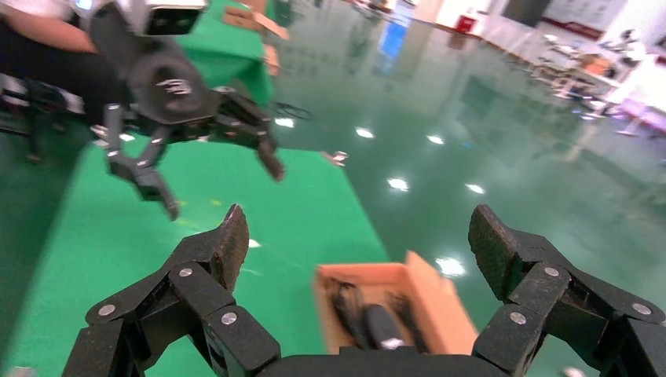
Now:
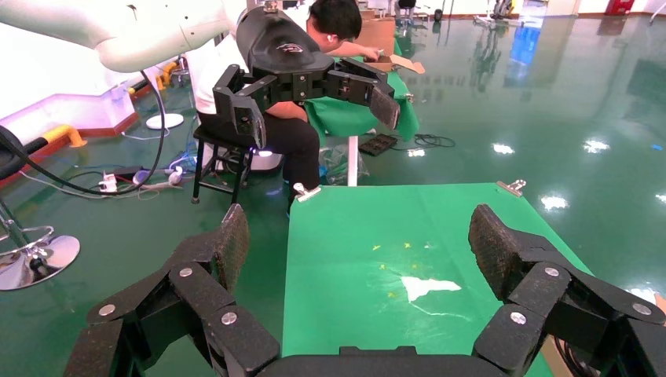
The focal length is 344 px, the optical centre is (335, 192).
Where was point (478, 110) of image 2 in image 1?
[344, 91]
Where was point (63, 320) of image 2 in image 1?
out of view
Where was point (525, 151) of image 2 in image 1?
[379, 135]
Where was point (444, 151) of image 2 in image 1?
[302, 123]
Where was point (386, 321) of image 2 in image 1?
hidden
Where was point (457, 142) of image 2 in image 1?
[319, 118]
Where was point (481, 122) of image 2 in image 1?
[344, 103]
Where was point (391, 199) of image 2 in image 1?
[215, 157]
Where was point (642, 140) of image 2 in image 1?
[463, 139]
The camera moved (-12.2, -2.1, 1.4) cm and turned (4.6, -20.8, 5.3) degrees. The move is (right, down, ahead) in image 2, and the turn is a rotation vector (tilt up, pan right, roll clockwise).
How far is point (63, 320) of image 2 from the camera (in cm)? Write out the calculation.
Same point in image 1: out of view, so can't triangulate
Depth by eye ≈ 136.9 cm
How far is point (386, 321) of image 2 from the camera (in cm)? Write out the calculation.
Same point in image 1: hidden, so can't triangulate
Depth by eye ≈ 57.0 cm
